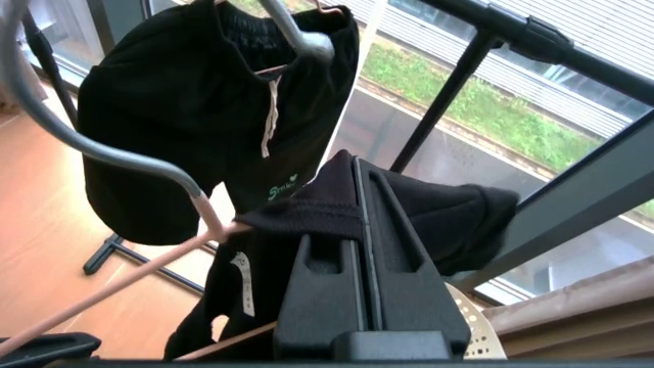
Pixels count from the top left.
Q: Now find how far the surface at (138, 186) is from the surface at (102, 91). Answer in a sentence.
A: distance from the surface at (102, 91) to the surface at (138, 186) is roughly 20.2 centimeters
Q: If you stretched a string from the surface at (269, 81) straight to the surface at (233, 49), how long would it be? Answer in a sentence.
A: As the crow flies, the surface at (269, 81) to the surface at (233, 49) is 8.2 centimeters.
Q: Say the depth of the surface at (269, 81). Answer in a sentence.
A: The z-distance from the camera to the surface at (269, 81) is 46.2 centimeters.
